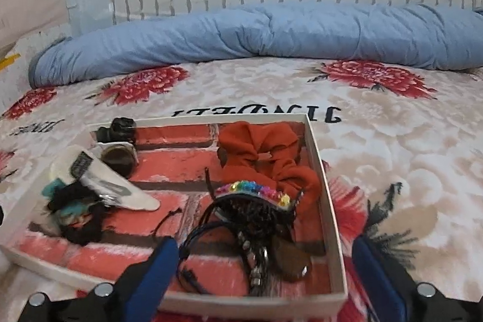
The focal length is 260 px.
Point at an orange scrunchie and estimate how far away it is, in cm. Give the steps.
Location: (242, 141)
Endpoints: (219, 138), (318, 176)
Span in pixels = √((318 - 219)² + (176 - 138)²) = 106 px
Real span ≈ 9.5 cm
Distance from the camera = focal length · real span / span in pixels = 260 · 9.5 / 106 = 23.3 cm
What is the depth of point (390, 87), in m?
0.471
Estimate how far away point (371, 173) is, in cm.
27.1
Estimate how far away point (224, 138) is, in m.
0.233
